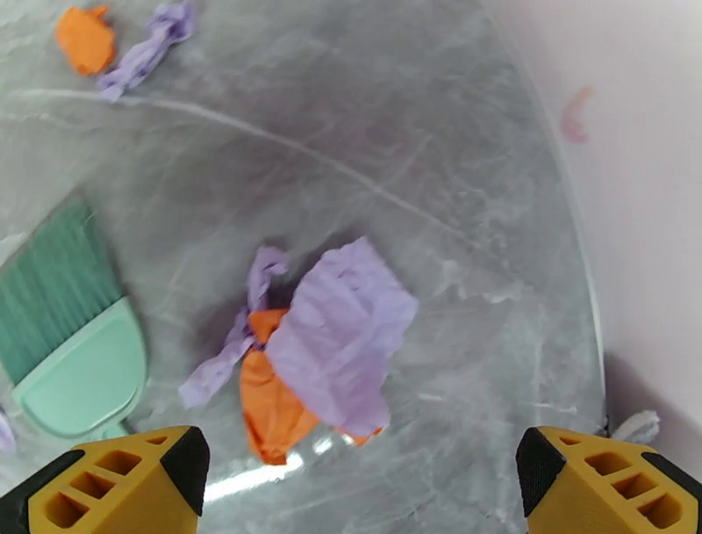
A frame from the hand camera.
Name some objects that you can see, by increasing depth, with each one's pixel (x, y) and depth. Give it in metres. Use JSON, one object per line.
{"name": "crumpled purple paper", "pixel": [168, 25], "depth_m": 0.148}
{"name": "crumpled purple paper", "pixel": [212, 374], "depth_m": 0.166}
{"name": "crumpled orange paper", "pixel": [275, 419], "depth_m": 0.169}
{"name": "crumpled purple paper", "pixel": [338, 336], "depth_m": 0.180}

